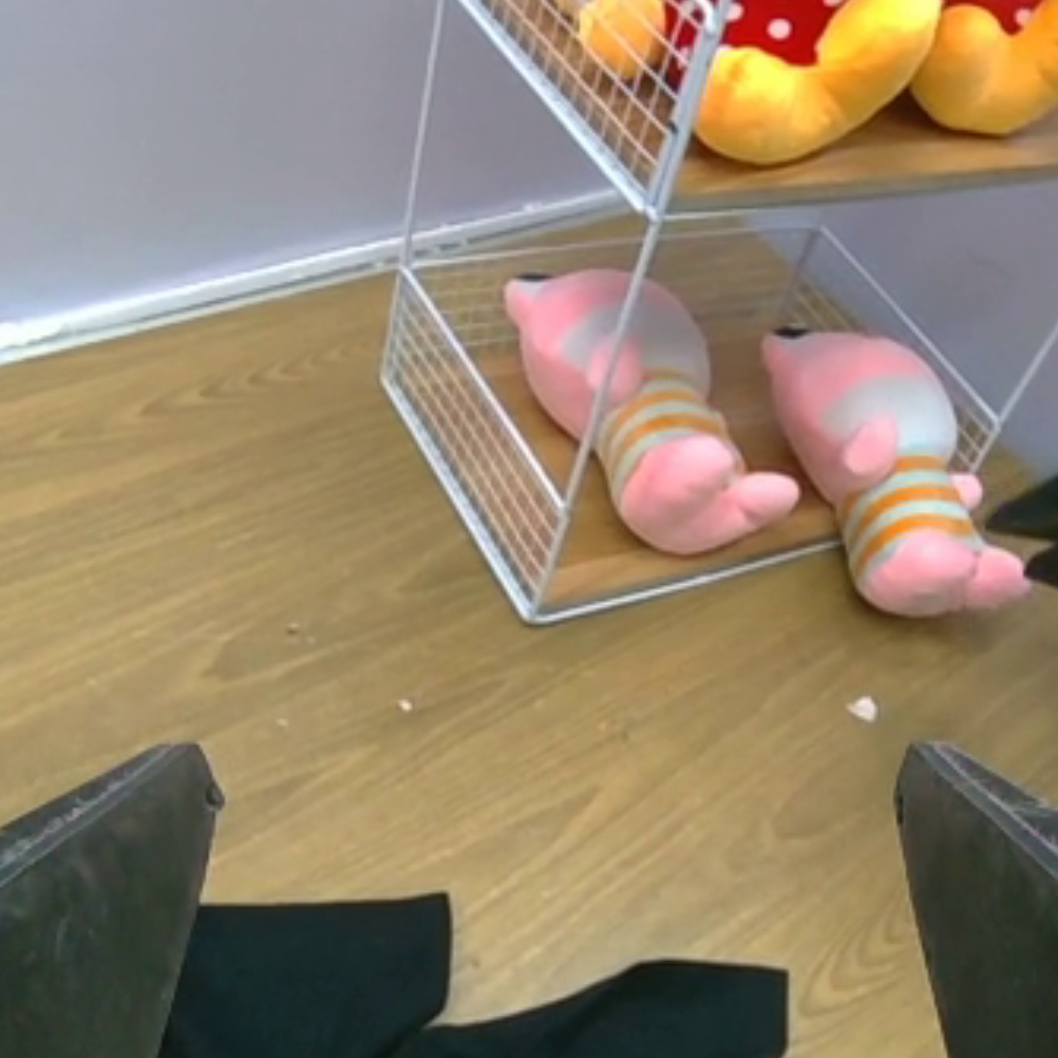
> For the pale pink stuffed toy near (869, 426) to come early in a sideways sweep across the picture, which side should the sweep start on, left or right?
right
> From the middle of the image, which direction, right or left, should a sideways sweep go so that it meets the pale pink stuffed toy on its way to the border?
right
